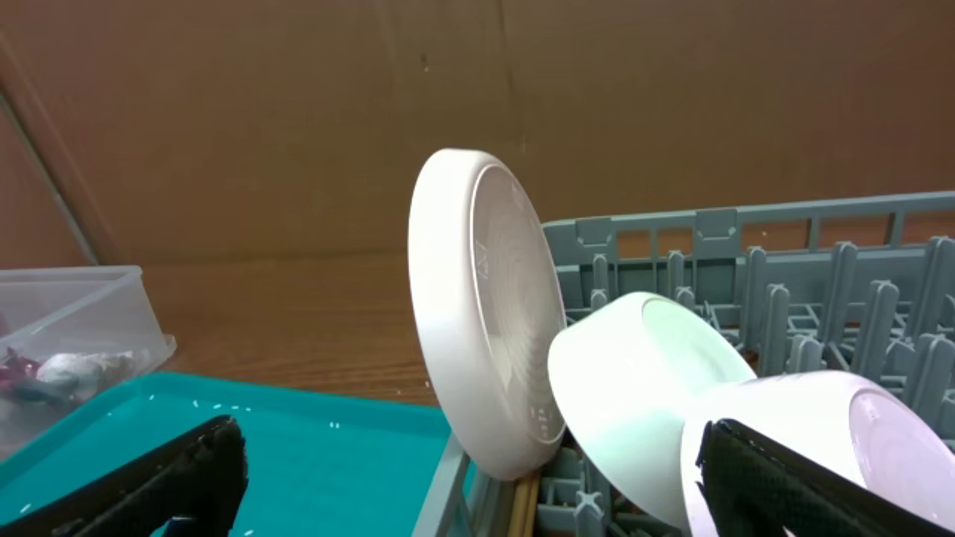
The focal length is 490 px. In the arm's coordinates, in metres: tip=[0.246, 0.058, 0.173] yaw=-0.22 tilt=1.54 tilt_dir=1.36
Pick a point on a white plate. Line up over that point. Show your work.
White plate: pixel (485, 291)
Where the gripper would land: below the image
Offset right in the image: about -0.001 m
Offset up in the image: about 0.116 m
Image right, in the arm's axes = (cos(yaw), sin(yaw)) = (cos(-0.22), sin(-0.22)) = (0.976, -0.218)
Image up, in the arm's axes = (-sin(yaw), cos(yaw)) = (0.218, 0.976)
Move = offset right * image right + offset up * image up = -0.001 * (0.976, -0.218) + 0.116 * (0.218, 0.976) = (0.024, 0.113) m
New position = tip + move = (0.246, 0.058) + (0.024, 0.113) = (0.270, 0.171) m
Length of the move = sqrt(0.024^2 + 0.113^2) = 0.116 m
Lined up already (within 0.02 m)? 0.116 >= 0.02, so no
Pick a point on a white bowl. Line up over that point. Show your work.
White bowl: pixel (642, 355)
Where the gripper would land: below the image
Offset right in the image: about 0.062 m
Offset up in the image: about 0.103 m
Image right, in the arm's axes = (cos(yaw), sin(yaw)) = (cos(-0.22), sin(-0.22)) = (0.976, -0.218)
Image up, in the arm's axes = (-sin(yaw), cos(yaw)) = (0.218, 0.976)
Move = offset right * image right + offset up * image up = 0.062 * (0.976, -0.218) + 0.103 * (0.218, 0.976) = (0.083, 0.087) m
New position = tip + move = (0.246, 0.058) + (0.083, 0.087) = (0.329, 0.145) m
Length of the move = sqrt(0.083^2 + 0.087^2) = 0.120 m
Lined up already (within 0.02 m)? 0.120 >= 0.02, so no
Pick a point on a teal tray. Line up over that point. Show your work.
Teal tray: pixel (343, 452)
Where the gripper would land: below the image
Offset right in the image: about -0.131 m
Offset up in the image: about 0.187 m
Image right, in the arm's axes = (cos(yaw), sin(yaw)) = (cos(-0.22), sin(-0.22)) = (0.976, -0.218)
Image up, in the arm's axes = (-sin(yaw), cos(yaw)) = (0.218, 0.976)
Move = offset right * image right + offset up * image up = -0.131 * (0.976, -0.218) + 0.187 * (0.218, 0.976) = (-0.087, 0.211) m
New position = tip + move = (0.246, 0.058) + (-0.087, 0.211) = (0.159, 0.269) m
Length of the move = sqrt((-0.087)^2 + 0.211^2) = 0.228 m
Lined up already (within 0.02 m)? 0.228 >= 0.02, so no
